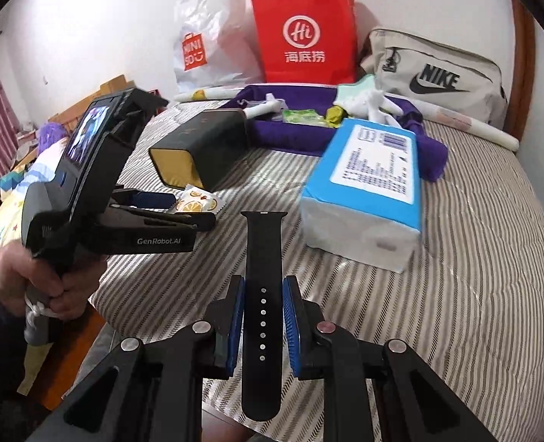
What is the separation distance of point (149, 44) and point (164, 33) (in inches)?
3.99

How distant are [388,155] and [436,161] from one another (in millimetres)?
107

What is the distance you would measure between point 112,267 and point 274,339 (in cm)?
20.6

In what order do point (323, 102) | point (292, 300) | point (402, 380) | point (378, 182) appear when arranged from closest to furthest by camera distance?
point (402, 380), point (292, 300), point (378, 182), point (323, 102)

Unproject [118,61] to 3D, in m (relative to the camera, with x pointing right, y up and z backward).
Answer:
(-0.705, 0.749, -0.728)

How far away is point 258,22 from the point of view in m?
0.421

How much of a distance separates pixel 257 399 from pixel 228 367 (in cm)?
4.5

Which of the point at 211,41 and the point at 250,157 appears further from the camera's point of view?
the point at 211,41

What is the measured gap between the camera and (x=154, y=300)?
18.2cm

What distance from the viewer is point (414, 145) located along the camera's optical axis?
201mm

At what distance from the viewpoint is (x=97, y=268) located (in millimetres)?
148

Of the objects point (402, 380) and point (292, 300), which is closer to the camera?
point (402, 380)

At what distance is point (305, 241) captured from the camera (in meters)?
0.200

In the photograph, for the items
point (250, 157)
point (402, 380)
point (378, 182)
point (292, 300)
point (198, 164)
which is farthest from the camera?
point (250, 157)

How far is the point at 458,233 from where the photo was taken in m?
0.190

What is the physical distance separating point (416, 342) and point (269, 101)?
403 millimetres

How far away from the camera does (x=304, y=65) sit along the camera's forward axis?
470mm

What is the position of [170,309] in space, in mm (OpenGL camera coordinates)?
(-85, -75, -176)

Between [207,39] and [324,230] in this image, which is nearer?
[324,230]

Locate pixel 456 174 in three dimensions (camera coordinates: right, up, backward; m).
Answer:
(0.264, 0.066, -0.253)

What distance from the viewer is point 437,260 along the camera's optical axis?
17.5 centimetres

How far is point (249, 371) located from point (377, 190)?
5.56 inches

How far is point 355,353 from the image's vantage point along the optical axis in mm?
62
